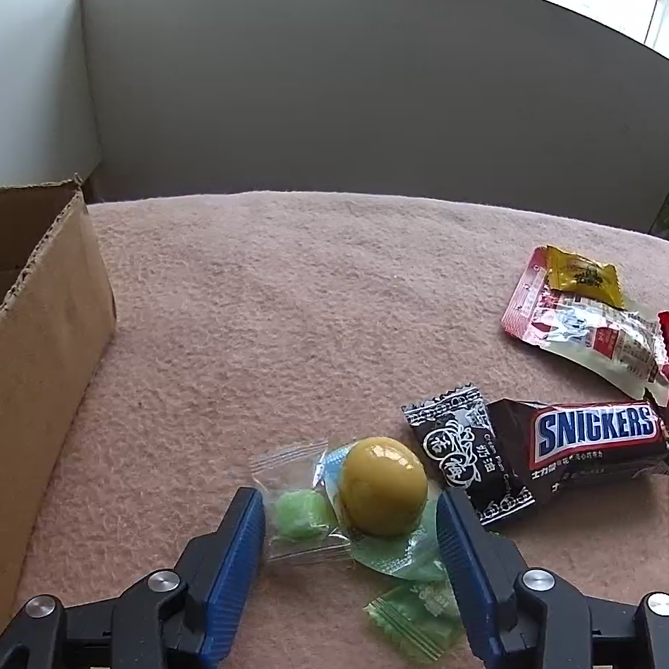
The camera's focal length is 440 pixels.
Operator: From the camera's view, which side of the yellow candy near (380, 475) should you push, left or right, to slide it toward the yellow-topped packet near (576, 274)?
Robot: left
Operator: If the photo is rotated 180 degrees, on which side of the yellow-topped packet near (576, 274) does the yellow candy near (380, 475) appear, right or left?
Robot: right
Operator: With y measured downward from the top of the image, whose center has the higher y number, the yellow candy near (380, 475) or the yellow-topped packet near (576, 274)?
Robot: the yellow candy
